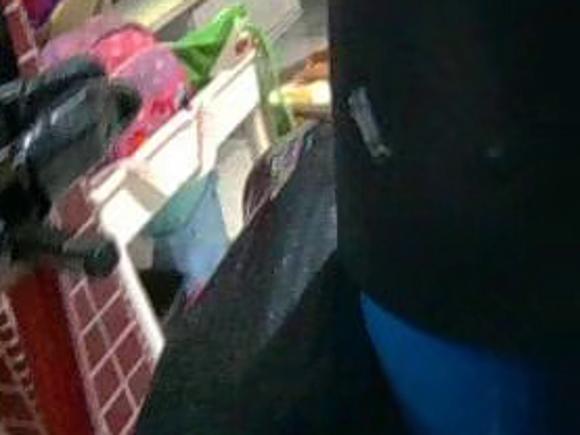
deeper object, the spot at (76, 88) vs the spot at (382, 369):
the spot at (76, 88)
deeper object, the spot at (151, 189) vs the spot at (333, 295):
the spot at (151, 189)
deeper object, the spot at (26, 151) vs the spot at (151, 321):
the spot at (151, 321)
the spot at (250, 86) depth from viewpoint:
127.3 cm
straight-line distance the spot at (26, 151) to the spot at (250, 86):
98.8 cm
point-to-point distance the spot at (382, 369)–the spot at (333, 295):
0.7 cm
